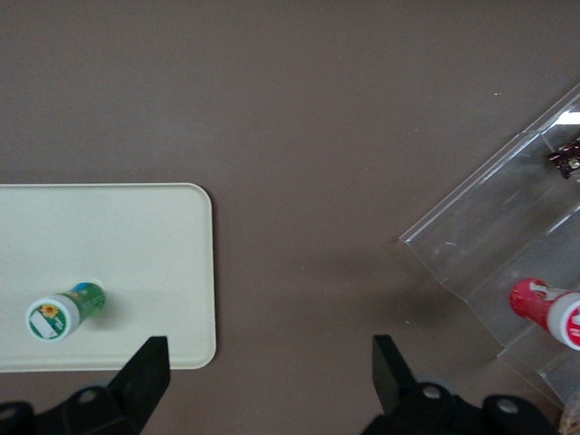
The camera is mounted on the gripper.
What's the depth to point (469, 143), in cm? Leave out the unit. 48.9
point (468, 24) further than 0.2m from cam yes
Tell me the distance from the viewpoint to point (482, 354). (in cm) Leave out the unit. 51.8
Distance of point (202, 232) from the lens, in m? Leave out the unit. 0.490
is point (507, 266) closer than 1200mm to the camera yes
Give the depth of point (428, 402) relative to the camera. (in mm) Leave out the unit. 91
